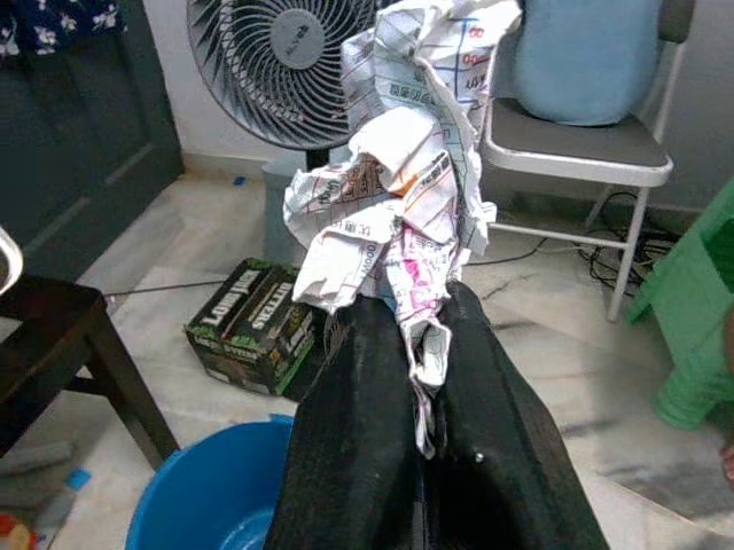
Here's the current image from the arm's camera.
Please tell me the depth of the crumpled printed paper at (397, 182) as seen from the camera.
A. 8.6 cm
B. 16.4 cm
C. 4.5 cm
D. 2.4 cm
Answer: A. 8.6 cm
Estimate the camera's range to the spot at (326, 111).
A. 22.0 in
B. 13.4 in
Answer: A. 22.0 in
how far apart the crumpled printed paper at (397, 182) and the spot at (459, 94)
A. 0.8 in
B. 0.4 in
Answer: A. 0.8 in
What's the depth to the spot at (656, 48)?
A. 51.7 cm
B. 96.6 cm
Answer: B. 96.6 cm
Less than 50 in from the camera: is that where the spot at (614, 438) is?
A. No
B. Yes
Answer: B. Yes
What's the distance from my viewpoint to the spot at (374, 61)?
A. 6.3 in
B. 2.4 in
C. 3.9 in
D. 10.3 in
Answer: C. 3.9 in
